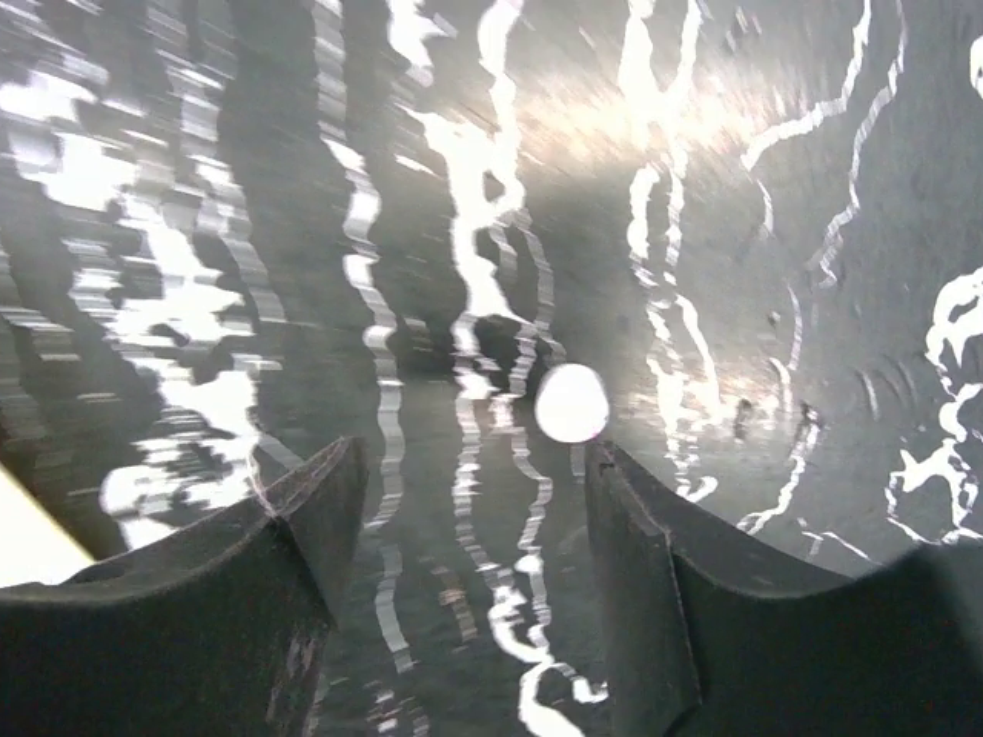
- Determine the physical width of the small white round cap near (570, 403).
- Measured across, the small white round cap near (570, 403) comes to 0.9 inches.
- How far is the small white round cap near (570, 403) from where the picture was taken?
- From where the picture was taken, the small white round cap near (570, 403) is about 8.0 inches away.
